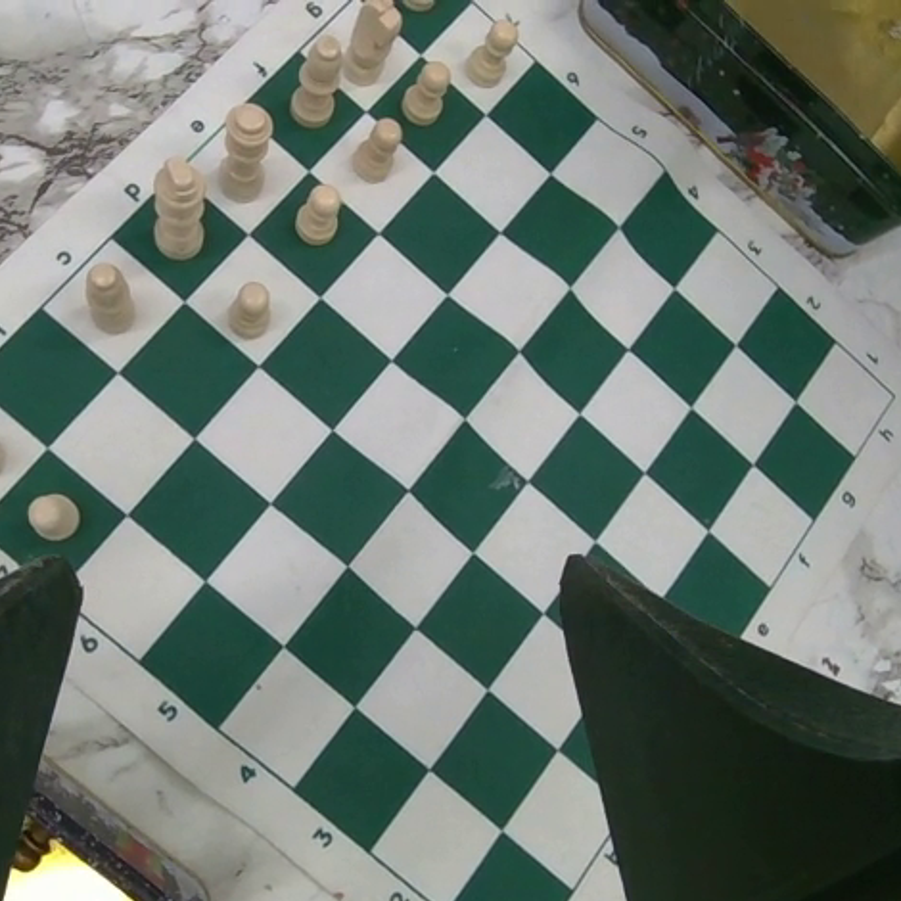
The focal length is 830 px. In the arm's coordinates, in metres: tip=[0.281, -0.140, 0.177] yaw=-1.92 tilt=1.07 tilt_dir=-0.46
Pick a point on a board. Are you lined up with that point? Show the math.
Board: at (560, 372)
Going straight down, the gripper lands at: (248, 601)
Gap right in the image ≈ 0.126 m
Gap up in the image ≈ 0.093 m
Image right, in the arm's axes = (cos(yaw), sin(yaw)) = (cos(-1.92), sin(-1.92)) = (-0.342, -0.940)
Image up, in the arm's axes = (-sin(yaw), cos(yaw)) = (0.940, -0.342)
Move = gap right · image right + gap up · image up = 0.126 · (-0.342, -0.940) + 0.093 · (0.940, -0.342) = (0.044, -0.150) m
Target = tip + move = (0.281, -0.140) + (0.044, -0.150) = (0.325, -0.290) m
Length of the move = √(0.044² + (-0.150)²) = 0.156 m
Lined up (within 0.02 m)? 0.156 ≥ 0.02, so no
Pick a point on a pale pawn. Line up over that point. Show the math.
Pale pawn: at (374, 154)
Going straight down, the gripper lands at: (248, 601)
Gap right in the image ≈ 0.044 m
Gap up in the image ≈ 0.171 m
Image right, in the arm's axes = (cos(yaw), sin(yaw)) = (cos(-1.92), sin(-1.92)) = (-0.342, -0.940)
Image up, in the arm's axes = (-sin(yaw), cos(yaw)) = (0.940, -0.342)
Move = gap right · image right + gap up · image up = 0.044 · (-0.342, -0.940) + 0.171 · (0.940, -0.342) = (0.146, -0.100) m
Target = tip + move = (0.281, -0.140) + (0.146, -0.100) = (0.427, -0.240) m
Length of the move = √(0.146² + (-0.100)²) = 0.177 m
Lined up to begin with (within 0.02 m)? 0.177 ≥ 0.02, so no
